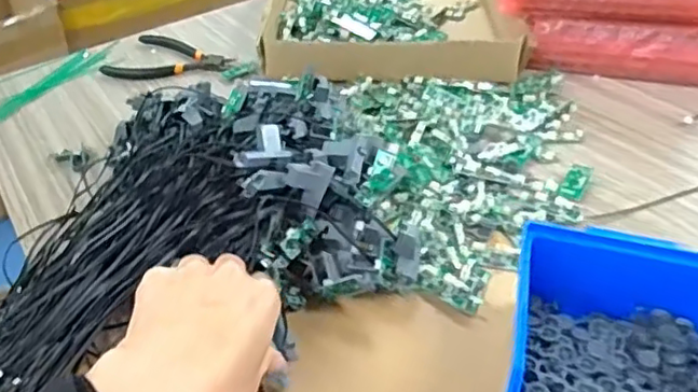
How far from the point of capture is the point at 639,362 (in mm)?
455

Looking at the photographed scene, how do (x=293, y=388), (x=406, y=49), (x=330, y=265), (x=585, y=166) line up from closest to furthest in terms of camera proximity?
1. (x=293, y=388)
2. (x=330, y=265)
3. (x=585, y=166)
4. (x=406, y=49)

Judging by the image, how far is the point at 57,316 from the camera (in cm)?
45.0

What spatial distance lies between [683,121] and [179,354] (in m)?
0.56

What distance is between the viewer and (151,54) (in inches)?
31.33

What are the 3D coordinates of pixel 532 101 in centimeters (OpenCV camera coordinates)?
(17.2, -9.5, 70.3)

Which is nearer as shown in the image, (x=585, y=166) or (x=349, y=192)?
(x=349, y=192)

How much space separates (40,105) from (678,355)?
2.022 feet

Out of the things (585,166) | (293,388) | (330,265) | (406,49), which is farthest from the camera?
(406,49)

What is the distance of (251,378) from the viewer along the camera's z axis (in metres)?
0.34

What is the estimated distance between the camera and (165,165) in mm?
496

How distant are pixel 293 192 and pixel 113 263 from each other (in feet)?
0.45

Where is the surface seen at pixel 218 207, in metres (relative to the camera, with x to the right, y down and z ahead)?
(-0.092, 0.008, 0.469)

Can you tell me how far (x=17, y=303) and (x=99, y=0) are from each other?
1241 mm

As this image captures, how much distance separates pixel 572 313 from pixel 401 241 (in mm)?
112

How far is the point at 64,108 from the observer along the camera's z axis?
70.9cm

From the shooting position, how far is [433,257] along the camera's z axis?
1.725 ft

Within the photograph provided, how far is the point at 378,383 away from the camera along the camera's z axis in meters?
0.45

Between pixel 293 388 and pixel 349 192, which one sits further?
pixel 349 192

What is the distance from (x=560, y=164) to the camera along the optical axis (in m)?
0.63

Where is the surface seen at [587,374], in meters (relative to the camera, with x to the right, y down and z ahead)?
(0.133, 0.101, 0.448)

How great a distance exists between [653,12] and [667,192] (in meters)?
0.21

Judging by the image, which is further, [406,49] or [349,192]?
[406,49]
